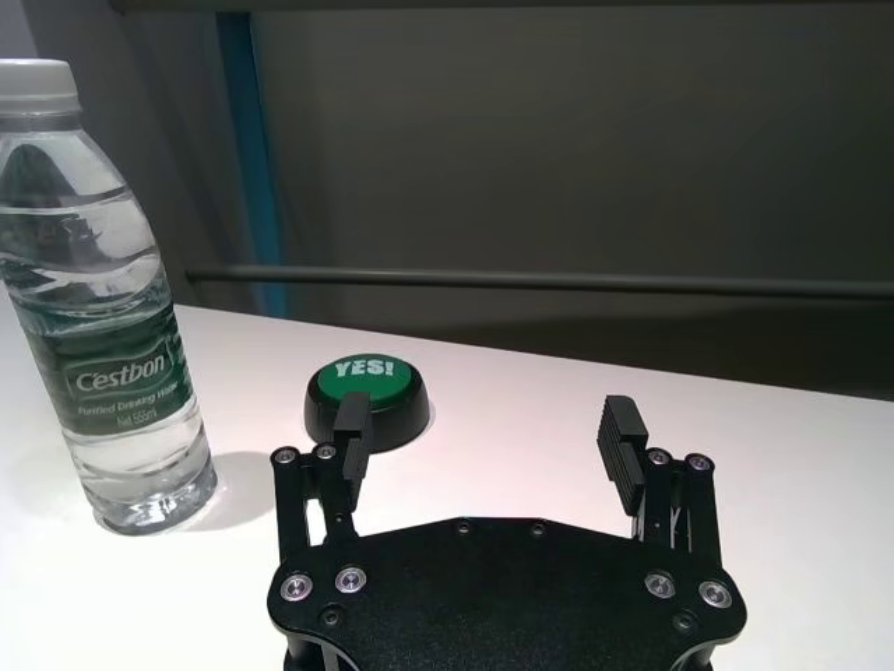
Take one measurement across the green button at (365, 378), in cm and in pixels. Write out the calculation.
Actual size ≈ 6.2 cm
Edges: (319, 378), (409, 378)
Apparent size = 409 - 319 = 90 px
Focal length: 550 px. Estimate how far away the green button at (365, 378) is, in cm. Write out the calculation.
Depth = focal length × actual size / apparent size = 550 × 6.2 / 90 = 37.9 cm
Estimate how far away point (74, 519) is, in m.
0.310
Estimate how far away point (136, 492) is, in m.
0.283
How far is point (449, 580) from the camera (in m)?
0.104
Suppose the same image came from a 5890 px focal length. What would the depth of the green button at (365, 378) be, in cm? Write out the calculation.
Depth = focal length × actual size / apparent size = 5890 × 6.2 / 90 = 405.8 cm
